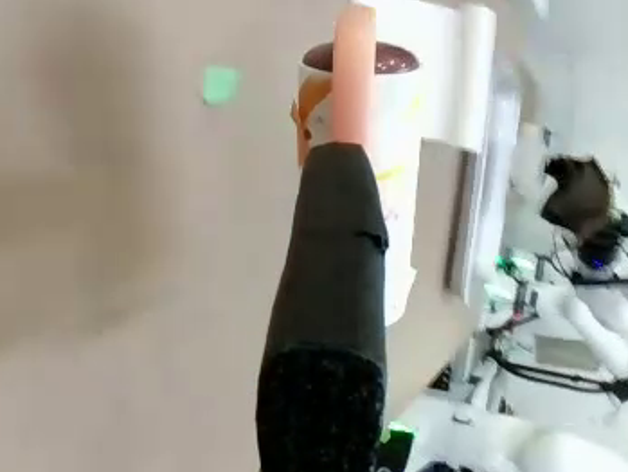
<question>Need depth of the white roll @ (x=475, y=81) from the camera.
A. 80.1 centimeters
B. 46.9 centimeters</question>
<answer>B</answer>
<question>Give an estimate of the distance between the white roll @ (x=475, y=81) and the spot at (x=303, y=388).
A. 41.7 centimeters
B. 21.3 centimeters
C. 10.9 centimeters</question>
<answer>A</answer>
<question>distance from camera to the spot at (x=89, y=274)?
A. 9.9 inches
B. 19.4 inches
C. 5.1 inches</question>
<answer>A</answer>
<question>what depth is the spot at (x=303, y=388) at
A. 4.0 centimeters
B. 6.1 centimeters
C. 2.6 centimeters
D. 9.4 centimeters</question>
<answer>D</answer>
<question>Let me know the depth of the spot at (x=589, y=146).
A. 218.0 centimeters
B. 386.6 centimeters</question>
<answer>B</answer>
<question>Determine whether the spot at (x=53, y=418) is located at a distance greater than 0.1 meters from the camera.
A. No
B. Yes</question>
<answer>B</answer>
